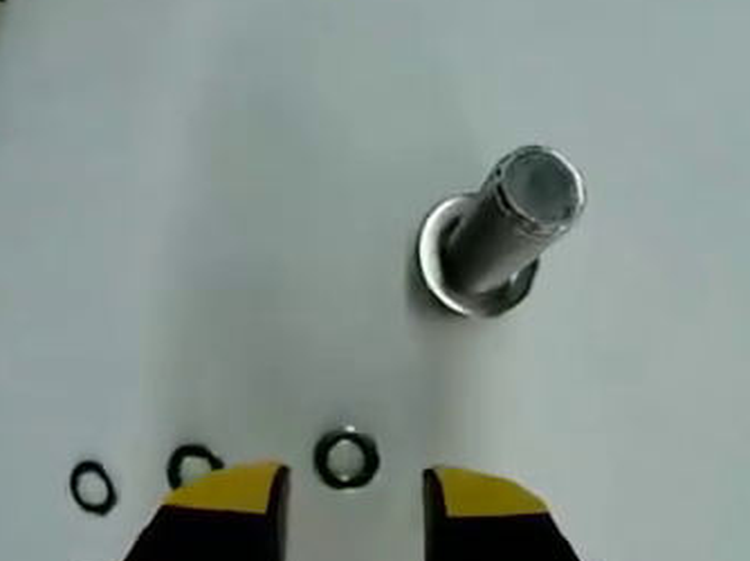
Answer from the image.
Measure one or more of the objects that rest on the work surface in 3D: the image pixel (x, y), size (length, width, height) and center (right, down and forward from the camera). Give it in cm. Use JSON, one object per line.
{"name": "metal bolt", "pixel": [479, 252], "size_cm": [3.5, 2.5, 6.5], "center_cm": [2.6, -0.9, 11.6]}

